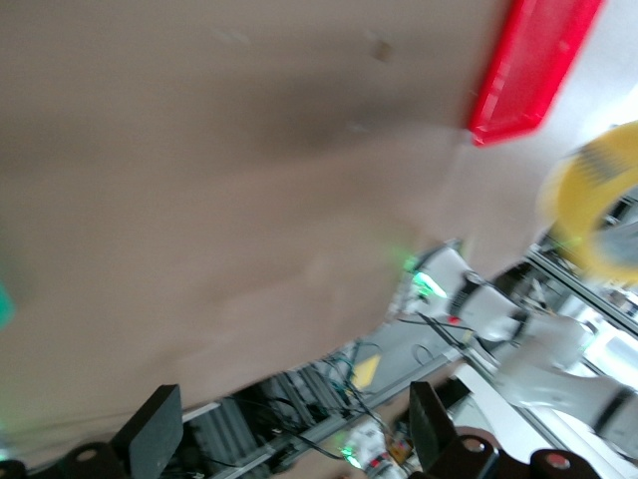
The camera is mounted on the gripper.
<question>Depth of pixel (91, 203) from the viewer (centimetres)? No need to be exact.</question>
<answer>Looks like 44 cm.</answer>
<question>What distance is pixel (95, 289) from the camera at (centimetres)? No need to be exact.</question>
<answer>Around 51 cm.</answer>
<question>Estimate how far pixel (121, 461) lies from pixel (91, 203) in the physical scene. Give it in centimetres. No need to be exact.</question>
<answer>Just about 41 cm.</answer>
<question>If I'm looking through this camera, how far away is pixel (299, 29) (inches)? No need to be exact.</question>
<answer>The camera is 18 in from pixel (299, 29).</answer>
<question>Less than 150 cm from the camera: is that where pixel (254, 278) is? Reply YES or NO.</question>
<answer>YES.</answer>
